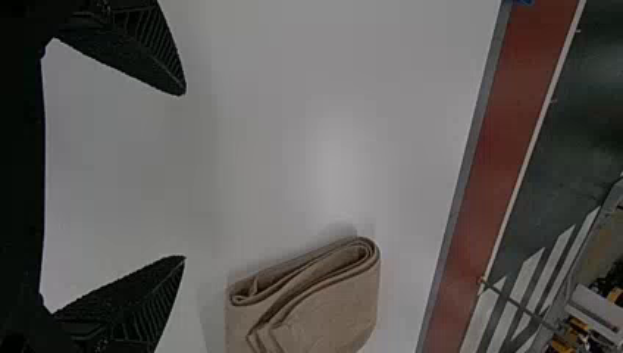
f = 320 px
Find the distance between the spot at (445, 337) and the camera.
Depth: 126.6 inches.

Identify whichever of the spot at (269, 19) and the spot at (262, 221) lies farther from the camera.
The spot at (262, 221), I'd say.

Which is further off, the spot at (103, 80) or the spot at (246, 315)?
The spot at (246, 315) is further away.

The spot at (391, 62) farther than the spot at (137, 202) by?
Something like 3.6 inches.

